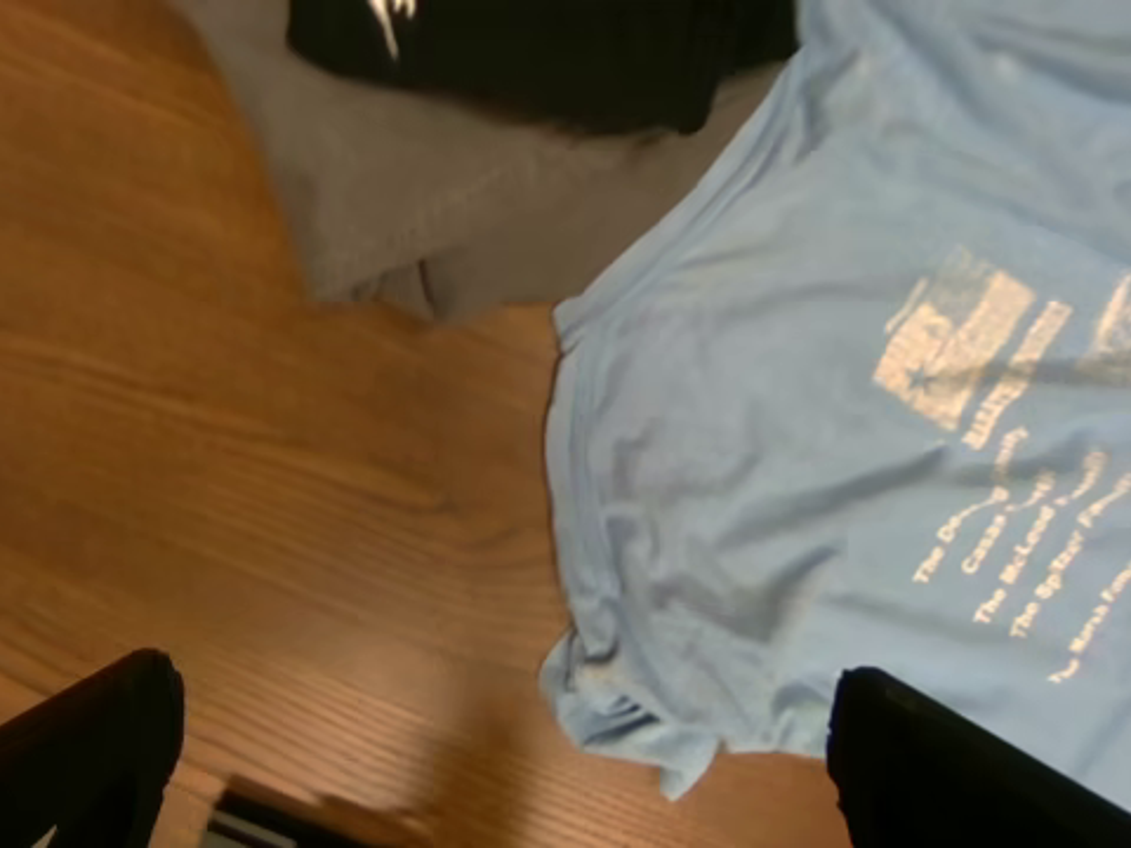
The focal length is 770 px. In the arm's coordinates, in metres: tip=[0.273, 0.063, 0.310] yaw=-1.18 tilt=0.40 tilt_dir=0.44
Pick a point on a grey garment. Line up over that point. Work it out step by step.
Grey garment: pixel (465, 210)
Spot straight below the gripper: (524, 457)
Offset right in the picture ≈ -0.025 m
Offset up in the picture ≈ 0.112 m
Picture right, in the arm's axes = (cos(yaw), sin(yaw)) = (cos(-1.18), sin(-1.18)) = (0.381, -0.925)
Picture up, in the arm's axes = (-sin(yaw), cos(yaw)) = (0.925, 0.381)
Move = offset right · picture right + offset up · picture up = -0.025 · (0.381, -0.925) + 0.112 · (0.925, 0.381) = (0.094, 0.066) m
New position = tip + move = (0.273, 0.063) + (0.094, 0.066) = (0.367, 0.129) m
Length of the move = √(0.094² + 0.066²) = 0.115 m
Already lined up (within 0.02 m)? 0.115 ≥ 0.02, so no
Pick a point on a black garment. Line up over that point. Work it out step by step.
Black garment: pixel (611, 67)
Spot straight below the gripper: (524, 457)
Offset right in the picture ≈ 0.032 m
Offset up in the picture ≈ 0.157 m
Picture right, in the arm's axes = (cos(yaw), sin(yaw)) = (cos(-1.18), sin(-1.18)) = (0.381, -0.925)
Picture up, in the arm's axes = (-sin(yaw), cos(yaw)) = (0.925, 0.381)
Move = offset right · picture right + offset up · picture up = 0.032 · (0.381, -0.925) + 0.157 · (0.925, 0.381) = (0.157, 0.030) m
New position = tip + move = (0.273, 0.063) + (0.157, 0.030) = (0.430, 0.093) m
Length of the move = √(0.157² + 0.030²) = 0.160 m
Already lined up (within 0.02 m)? 0.160 ≥ 0.02, so no
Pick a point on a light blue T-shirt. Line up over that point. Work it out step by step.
Light blue T-shirt: pixel (903, 432)
Spot straight below the gripper: (524, 457)
Offset right in the picture ≈ 0.202 m
Offset up in the picture ≈ 0.015 m
Picture right, in the arm's axes = (cos(yaw), sin(yaw)) = (cos(-1.18), sin(-1.18)) = (0.381, -0.925)
Picture up, in the arm's axes = (-sin(yaw), cos(yaw)) = (0.925, 0.381)
Move = offset right · picture right + offset up · picture up = 0.202 · (0.381, -0.925) + 0.015 · (0.925, 0.381) = (0.091, -0.181) m
New position = tip + move = (0.273, 0.063) + (0.091, -0.181) = (0.364, -0.118) m
Length of the move = √(0.091² + (-0.181)²) = 0.203 m
Already lined up (within 0.02 m)? 0.203 ≥ 0.02, so no
